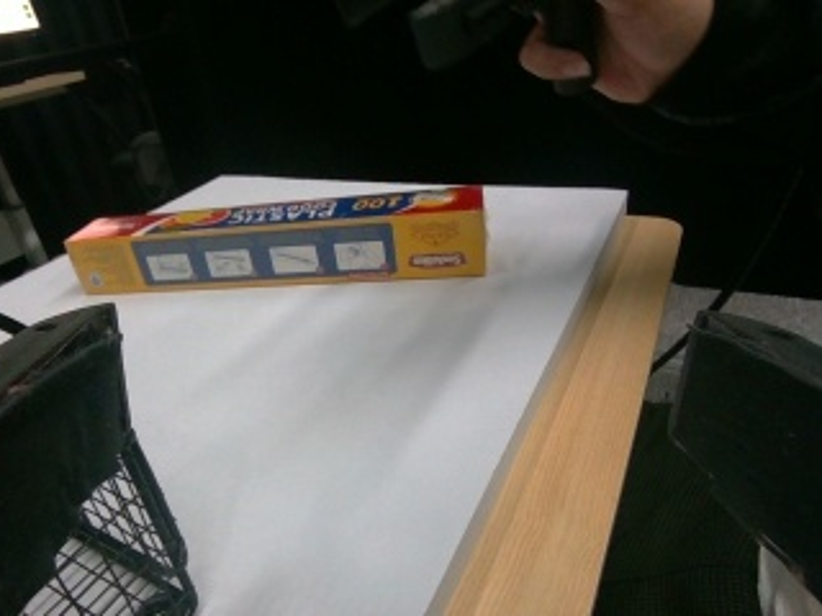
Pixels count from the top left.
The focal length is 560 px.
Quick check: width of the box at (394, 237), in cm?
6.4 cm, roughly.

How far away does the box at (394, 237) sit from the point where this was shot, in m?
Estimated at 0.412 m.

